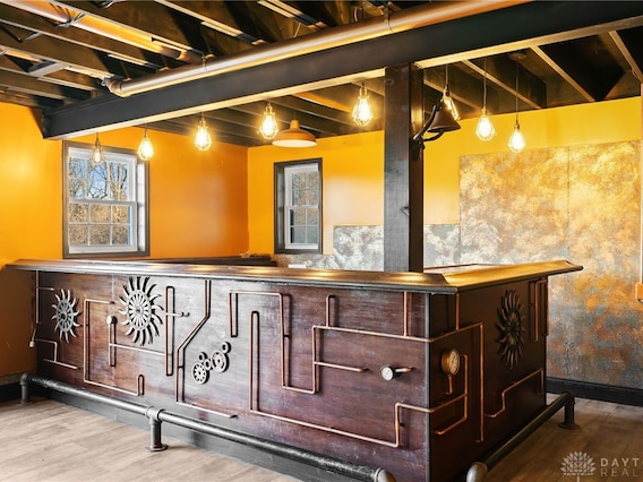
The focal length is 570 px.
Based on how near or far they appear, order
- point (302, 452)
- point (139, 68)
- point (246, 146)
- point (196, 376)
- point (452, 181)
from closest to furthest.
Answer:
point (302, 452) → point (196, 376) → point (139, 68) → point (452, 181) → point (246, 146)

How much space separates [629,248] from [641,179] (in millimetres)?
584

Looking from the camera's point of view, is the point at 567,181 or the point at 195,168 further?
the point at 195,168

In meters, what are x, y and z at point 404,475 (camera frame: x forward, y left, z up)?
(2.81, -0.41, -1.17)

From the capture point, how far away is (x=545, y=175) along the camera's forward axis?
519cm

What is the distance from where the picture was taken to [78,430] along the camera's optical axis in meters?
4.05

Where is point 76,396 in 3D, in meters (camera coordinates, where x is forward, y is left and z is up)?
(4.61, 1.99, -1.26)

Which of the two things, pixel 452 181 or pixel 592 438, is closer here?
pixel 592 438

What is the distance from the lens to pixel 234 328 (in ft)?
11.4

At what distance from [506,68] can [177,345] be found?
3.35 m

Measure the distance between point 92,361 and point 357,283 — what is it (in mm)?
2660

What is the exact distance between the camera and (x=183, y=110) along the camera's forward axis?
4194 mm

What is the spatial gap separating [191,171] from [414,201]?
4.15 meters

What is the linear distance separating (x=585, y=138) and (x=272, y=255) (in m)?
3.90

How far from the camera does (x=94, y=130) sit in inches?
191

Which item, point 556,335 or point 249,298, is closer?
point 249,298

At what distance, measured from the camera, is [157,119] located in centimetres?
449

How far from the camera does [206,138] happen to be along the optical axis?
4635 mm

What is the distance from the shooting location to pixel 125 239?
609cm

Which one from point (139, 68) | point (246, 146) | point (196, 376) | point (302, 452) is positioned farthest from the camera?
point (246, 146)

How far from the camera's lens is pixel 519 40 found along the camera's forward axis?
275 cm

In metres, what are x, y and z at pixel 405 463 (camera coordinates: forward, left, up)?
(2.81, -0.42, -1.10)

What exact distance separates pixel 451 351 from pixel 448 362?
6 cm
